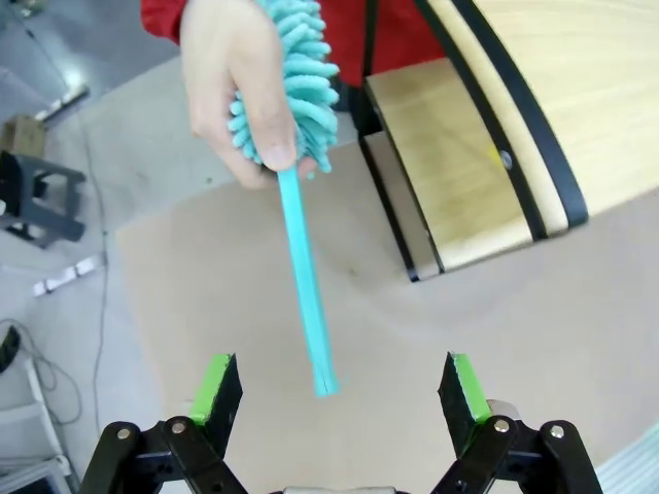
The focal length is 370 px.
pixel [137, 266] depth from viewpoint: 48.5 centimetres
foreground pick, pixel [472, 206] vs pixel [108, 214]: Pixel [472, 206]
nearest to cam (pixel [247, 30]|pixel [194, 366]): Pixel [247, 30]
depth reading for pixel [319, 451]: 44.7 centimetres
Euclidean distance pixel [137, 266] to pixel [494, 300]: 49.7 centimetres
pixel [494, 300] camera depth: 46.5 centimetres
